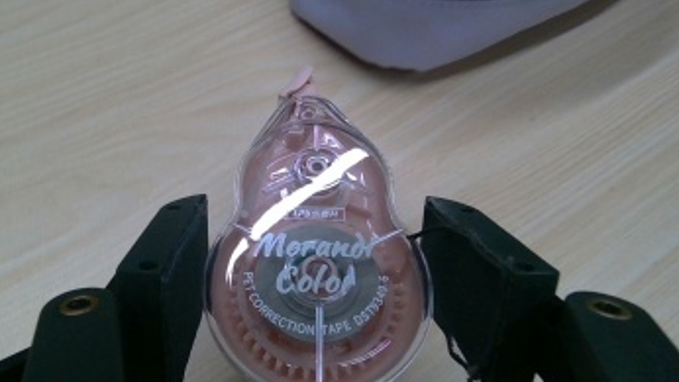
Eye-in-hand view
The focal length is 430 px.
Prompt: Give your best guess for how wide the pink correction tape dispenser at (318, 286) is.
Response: 4.7 cm.

